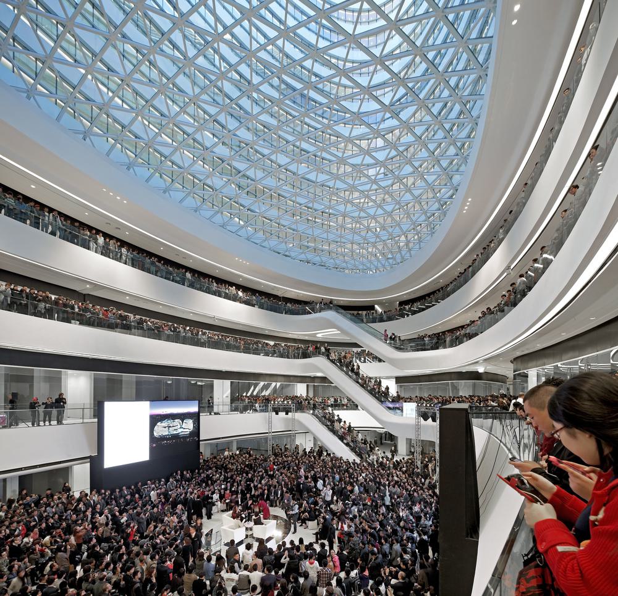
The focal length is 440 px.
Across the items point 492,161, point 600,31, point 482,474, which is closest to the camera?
point 600,31

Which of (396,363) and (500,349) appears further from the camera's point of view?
(396,363)

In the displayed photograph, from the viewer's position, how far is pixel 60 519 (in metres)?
13.7

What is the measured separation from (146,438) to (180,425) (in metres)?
2.46

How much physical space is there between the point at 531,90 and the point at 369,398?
20741 mm

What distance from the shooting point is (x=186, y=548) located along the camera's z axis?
38.3 feet

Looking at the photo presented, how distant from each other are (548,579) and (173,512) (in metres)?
16.3

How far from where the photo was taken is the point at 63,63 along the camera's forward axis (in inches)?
681

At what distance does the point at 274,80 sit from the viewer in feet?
79.4

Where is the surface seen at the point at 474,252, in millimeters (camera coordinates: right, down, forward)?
(10522, -2900, 28156)

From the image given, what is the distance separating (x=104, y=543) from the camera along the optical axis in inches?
460

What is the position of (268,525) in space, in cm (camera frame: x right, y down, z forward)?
(-144, 813, 1584)

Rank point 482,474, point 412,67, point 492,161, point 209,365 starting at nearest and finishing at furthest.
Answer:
point 482,474, point 492,161, point 412,67, point 209,365

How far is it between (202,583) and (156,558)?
218cm

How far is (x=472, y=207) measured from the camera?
21.3 metres

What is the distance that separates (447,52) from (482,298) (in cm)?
1274

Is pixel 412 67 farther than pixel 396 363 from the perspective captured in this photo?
No

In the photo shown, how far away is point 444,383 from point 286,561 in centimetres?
2609

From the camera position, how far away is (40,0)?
16219mm

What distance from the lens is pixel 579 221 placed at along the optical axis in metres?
9.12

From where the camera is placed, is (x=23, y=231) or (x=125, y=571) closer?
(x=125, y=571)

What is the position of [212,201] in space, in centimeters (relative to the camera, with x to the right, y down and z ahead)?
(-668, -670, 3084)

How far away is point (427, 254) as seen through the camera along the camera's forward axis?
30.6 m
